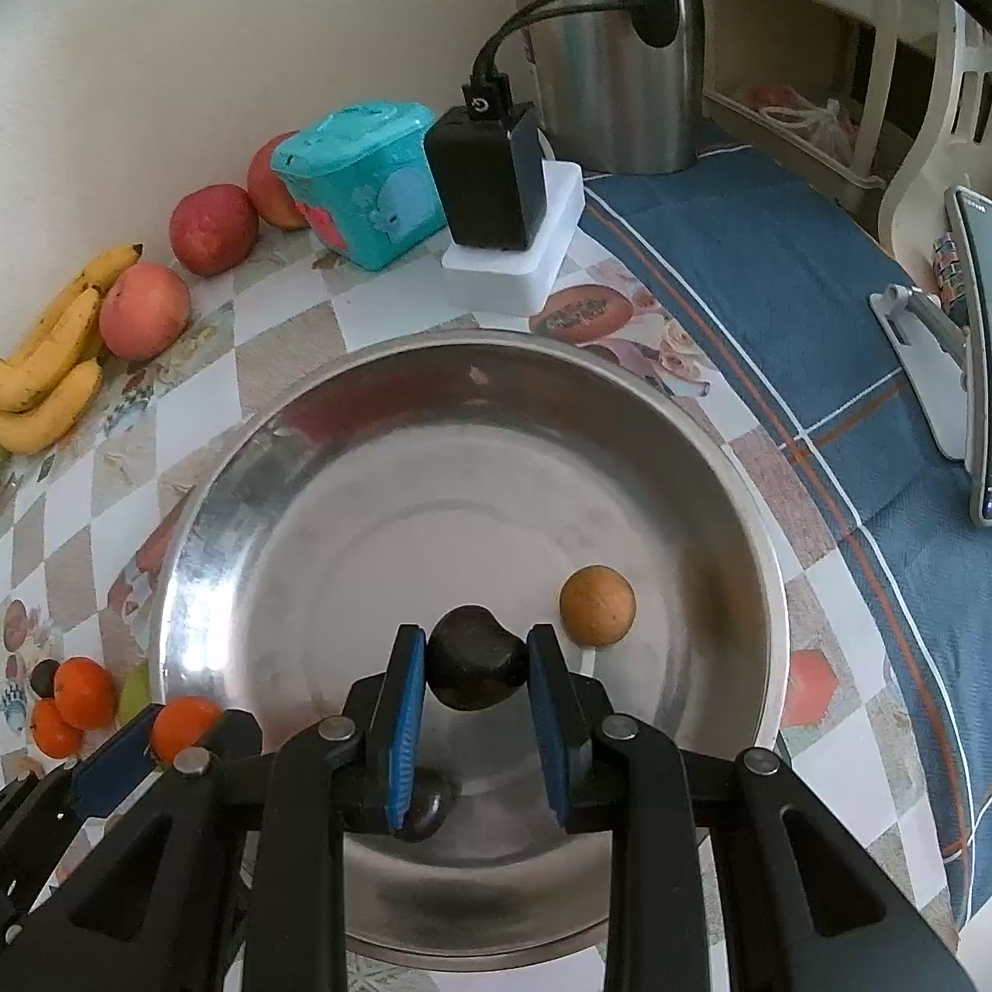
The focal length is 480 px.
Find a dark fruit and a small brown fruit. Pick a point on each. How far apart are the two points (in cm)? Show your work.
Dark fruit: at (477, 667), depth ≈ 11.1 cm
Small brown fruit: at (597, 605), depth ≈ 14.7 cm
Gap in the image plane ≈ 4.0 cm
Depth gap = 14.7 - 11.1 = 3.6 cm
Total distance = √(gap in the image plane² + depth gap²) = √(4.0² + 3.6²) = 5.4 cm
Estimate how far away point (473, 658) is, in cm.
11.2
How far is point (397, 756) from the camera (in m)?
0.071
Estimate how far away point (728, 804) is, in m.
0.061
